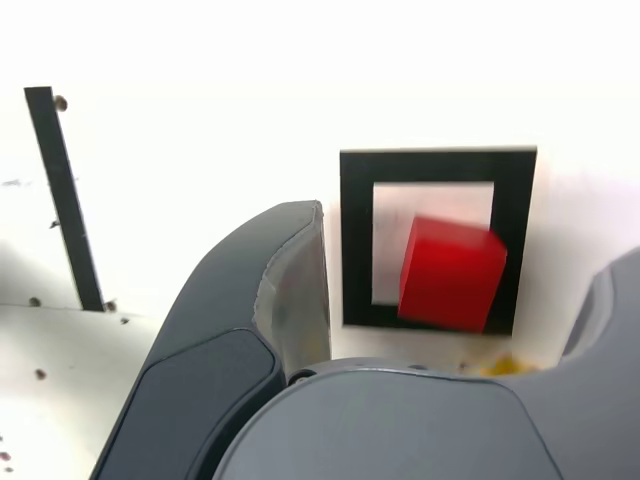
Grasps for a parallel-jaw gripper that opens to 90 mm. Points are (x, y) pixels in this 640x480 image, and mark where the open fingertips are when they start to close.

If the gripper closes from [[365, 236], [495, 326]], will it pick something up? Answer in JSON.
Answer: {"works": true}

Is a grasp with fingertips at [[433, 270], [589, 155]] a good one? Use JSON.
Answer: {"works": false, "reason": "finger_hits_object"}

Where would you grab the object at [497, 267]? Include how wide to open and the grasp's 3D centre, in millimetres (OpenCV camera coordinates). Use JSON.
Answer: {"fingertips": [[384, 250], [503, 275]], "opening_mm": 62, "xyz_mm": [67, 12, 206]}

